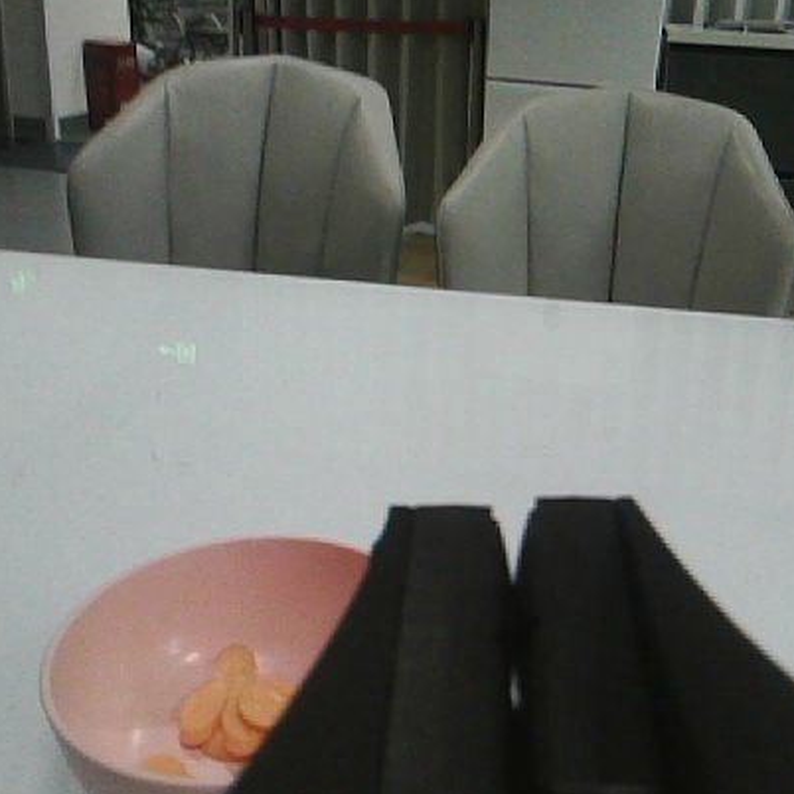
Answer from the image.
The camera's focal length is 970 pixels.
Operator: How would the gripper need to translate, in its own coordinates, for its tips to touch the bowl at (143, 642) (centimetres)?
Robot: left 13.6 cm, down 17.7 cm, forward 20.3 cm
